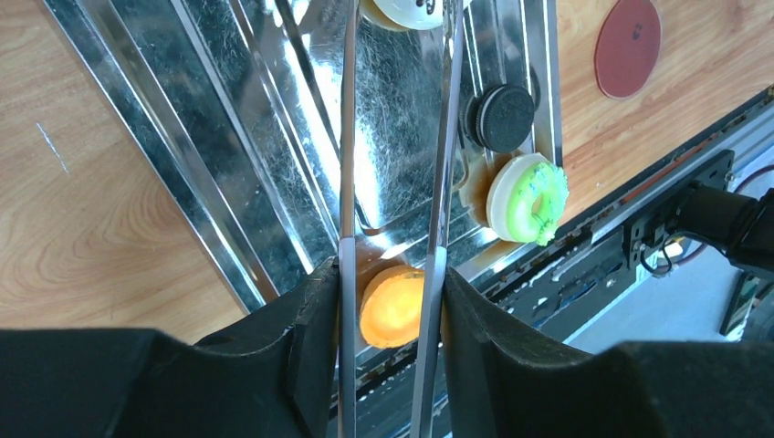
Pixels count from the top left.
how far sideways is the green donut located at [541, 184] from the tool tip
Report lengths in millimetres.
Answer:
right by 104
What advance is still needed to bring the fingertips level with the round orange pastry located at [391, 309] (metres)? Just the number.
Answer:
0.041
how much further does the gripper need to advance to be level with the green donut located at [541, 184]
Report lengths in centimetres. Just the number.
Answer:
12.2
